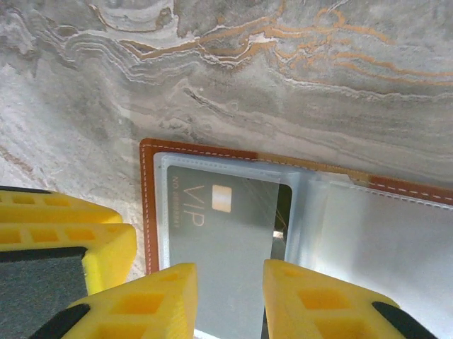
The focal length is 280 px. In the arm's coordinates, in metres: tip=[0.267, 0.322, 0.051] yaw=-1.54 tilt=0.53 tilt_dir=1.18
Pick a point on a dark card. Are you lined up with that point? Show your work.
Dark card: at (283, 205)
Where the gripper would land: (259, 241)
Error right in the image ~ 0.010 m
Error up in the image ~ 0.018 m
Image right, in the arm's axes = (cos(yaw), sin(yaw)) = (cos(-1.54), sin(-1.54)) = (0.031, -1.000)
Image up, in the arm's axes = (-sin(yaw), cos(yaw)) = (1.000, 0.031)
Move = error right * image right + error up * image up = 0.010 * (0.031, -1.000) + 0.018 * (1.000, 0.031) = (0.018, -0.009) m
Goal = tip + move = (0.267, 0.322) + (0.018, -0.009) = (0.285, 0.313) m
Distance to move = sqrt(0.018**2 + (-0.009)**2) = 0.02012 m
Lined up (within 0.02 m)? 0.02012 >= 0.02, so no
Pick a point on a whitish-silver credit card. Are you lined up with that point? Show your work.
Whitish-silver credit card: at (219, 240)
Where the gripper would land: (259, 241)
Error right in the image ~ -0.019 m
Error up in the image ~ -0.003 m
Image right, in the arm's axes = (cos(yaw), sin(yaw)) = (cos(-1.54), sin(-1.54)) = (0.031, -1.000)
Image up, in the arm's axes = (-sin(yaw), cos(yaw)) = (1.000, 0.031)
Move = error right * image right + error up * image up = -0.019 * (0.031, -1.000) + (-0.003) * (1.000, 0.031) = (-0.004, 0.019) m
Goal = tip + move = (0.267, 0.322) + (-0.004, 0.019) = (0.263, 0.341) m
Distance to move = sqrt((-0.004)**2 + 0.019**2) = 0.019 m
Lined up (within 0.02 m)? 0.019 < 0.02, so yes
